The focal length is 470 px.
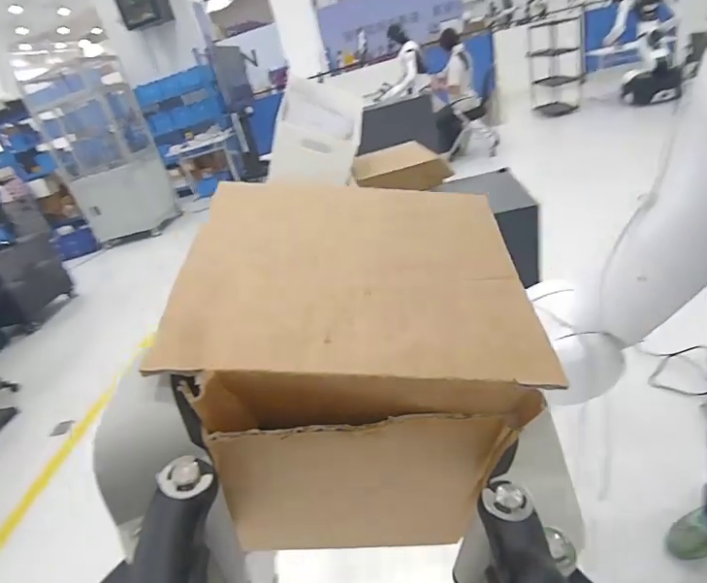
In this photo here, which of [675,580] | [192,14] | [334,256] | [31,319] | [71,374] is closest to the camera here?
[334,256]

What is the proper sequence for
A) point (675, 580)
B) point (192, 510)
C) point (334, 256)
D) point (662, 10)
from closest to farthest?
point (192, 510) < point (334, 256) < point (675, 580) < point (662, 10)

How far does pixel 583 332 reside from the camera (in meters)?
0.446

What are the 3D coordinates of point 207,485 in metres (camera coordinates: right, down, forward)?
(-0.026, 0.034, 0.077)

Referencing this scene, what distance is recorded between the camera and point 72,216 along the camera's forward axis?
6.302 m

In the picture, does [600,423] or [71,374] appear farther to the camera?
[71,374]

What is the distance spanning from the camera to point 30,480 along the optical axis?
2131 mm

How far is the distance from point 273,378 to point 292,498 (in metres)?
0.036

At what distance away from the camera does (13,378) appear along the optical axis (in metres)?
3.347

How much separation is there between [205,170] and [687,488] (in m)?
7.368

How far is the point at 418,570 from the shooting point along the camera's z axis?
60.5 cm

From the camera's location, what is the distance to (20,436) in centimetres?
254.9

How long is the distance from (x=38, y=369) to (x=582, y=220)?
412.9cm

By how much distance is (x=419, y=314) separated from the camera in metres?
0.103

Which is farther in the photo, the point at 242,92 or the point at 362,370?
the point at 242,92

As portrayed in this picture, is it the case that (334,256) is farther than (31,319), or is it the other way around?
(31,319)

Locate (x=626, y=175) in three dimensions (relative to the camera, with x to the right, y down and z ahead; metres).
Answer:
(2.213, -0.940, 3.954)

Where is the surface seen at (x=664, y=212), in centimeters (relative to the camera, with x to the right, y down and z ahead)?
(24.4, -6.2, 37.4)

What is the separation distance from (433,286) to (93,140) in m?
6.918

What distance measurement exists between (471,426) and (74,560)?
6.956 feet

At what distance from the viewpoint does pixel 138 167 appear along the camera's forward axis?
610.0 cm

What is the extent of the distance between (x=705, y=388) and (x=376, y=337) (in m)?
2.083

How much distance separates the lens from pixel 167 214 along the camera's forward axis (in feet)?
21.217
